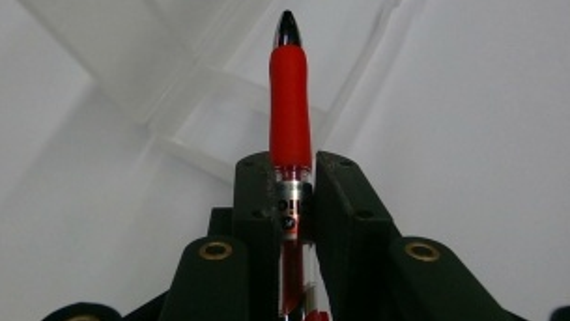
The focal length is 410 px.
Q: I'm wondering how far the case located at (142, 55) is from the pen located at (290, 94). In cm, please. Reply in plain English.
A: In the real scene, the pen located at (290, 94) and the case located at (142, 55) are separated by 10.7 centimetres, point to point.
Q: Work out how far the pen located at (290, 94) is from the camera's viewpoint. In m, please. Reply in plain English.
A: The pen located at (290, 94) has a depth from the camera of 0.100 metres.
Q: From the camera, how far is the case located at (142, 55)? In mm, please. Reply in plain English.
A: The case located at (142, 55) appears at a camera distance of 178 millimetres.
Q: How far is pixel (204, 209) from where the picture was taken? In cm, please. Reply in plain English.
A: The distance between the lens and pixel (204, 209) is 18.4 centimetres.
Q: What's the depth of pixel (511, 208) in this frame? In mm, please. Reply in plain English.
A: Pixel (511, 208) has a depth from the camera of 180 millimetres.
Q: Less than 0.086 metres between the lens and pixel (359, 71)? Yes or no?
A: No.
